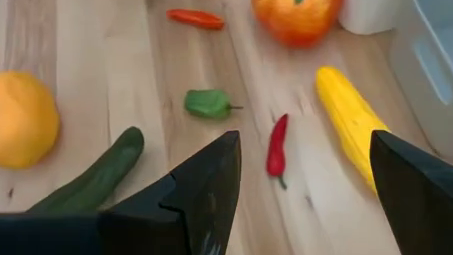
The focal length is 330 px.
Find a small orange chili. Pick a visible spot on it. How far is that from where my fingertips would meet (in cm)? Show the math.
Where the fingertips would meet: pixel (307, 146), depth ≈ 10.9 cm
Small orange chili: pixel (197, 18), depth ≈ 31.6 cm
Ahead = object depth - fingertip depth = 31.6 - 10.9 = 20.7 cm
Right of the fingertips ≈ -8.7 cm
Down from the fingertips ≈ -8.9 cm
Total distance = sqrt(ahead^2 + right^2 + down^2) = sqrt(20.7^2 + (-8.7)^2 + (-8.9)^2) = 24.2 cm
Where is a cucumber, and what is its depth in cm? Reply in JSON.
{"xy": [79, 197], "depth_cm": 22.3}
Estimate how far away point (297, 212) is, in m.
0.25
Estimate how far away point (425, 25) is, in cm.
23.7
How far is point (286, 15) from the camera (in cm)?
27.1
